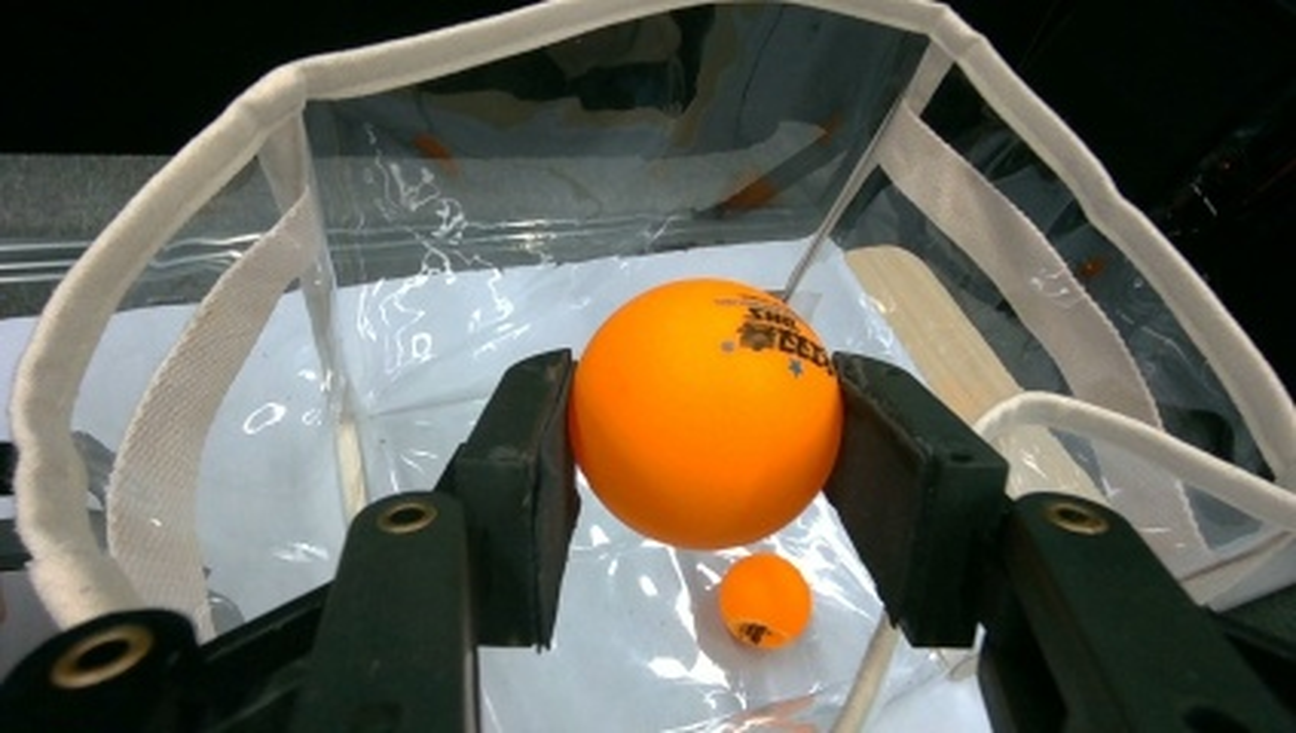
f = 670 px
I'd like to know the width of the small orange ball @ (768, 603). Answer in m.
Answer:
About 0.040 m across.
